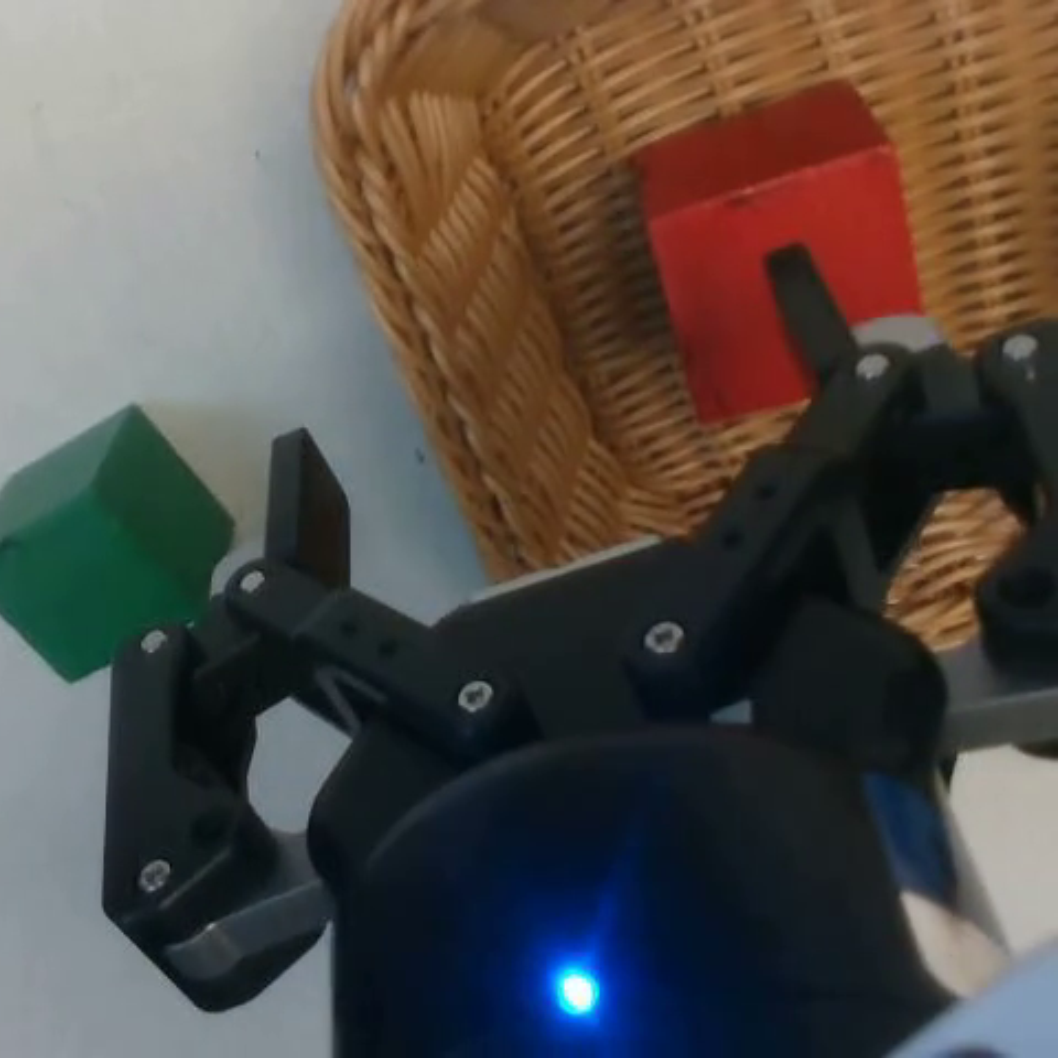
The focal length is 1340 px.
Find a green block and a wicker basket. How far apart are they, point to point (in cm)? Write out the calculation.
Green block: at (87, 565), depth ≈ 35.7 cm
Wicker basket: at (499, 329), depth ≈ 31.8 cm
Offset across the image ≈ 12.0 cm
Depth offset = 35.7 - 31.8 = 3.9 cm
Straight-line distance = √(offset across the image² + depth offset²) = √(12.0² + 3.9²) = 12.6 cm
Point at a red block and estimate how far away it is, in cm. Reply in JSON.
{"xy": [772, 223], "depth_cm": 26.3}
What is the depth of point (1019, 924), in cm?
46.3
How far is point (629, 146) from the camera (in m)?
0.316
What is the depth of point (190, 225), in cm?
35.3
